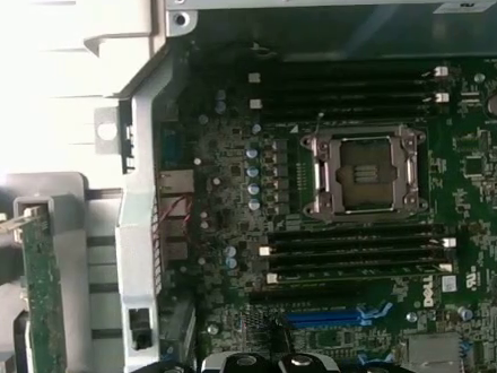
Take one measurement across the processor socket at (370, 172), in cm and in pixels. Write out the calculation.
True size ≈ 8.4 cm
Endpoints: (315, 174), (417, 172)
Size in pixels = √((417 - 315)² + (174 - 172)²) = 102 px
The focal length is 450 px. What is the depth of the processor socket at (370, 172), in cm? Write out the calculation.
Depth = focal length · true size / size in pixels = 450 · 8.4 / 102 = 37.1 cm
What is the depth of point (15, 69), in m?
0.369
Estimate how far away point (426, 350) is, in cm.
36.3
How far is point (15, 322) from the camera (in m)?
0.299
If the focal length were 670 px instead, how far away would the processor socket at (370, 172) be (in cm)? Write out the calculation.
Depth = focal length · true size / size in pixels = 670 · 8.4 / 102 = 55.2 cm
